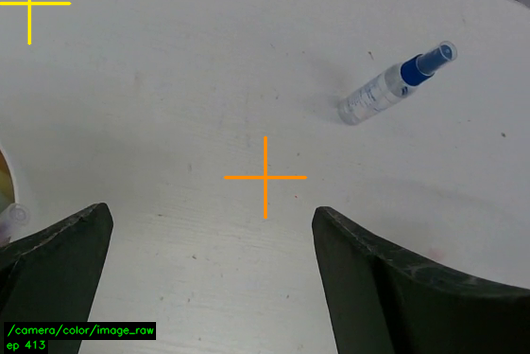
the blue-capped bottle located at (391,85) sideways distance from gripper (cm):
right by 15
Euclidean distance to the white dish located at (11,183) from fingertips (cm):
13
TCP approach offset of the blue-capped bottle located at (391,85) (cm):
19
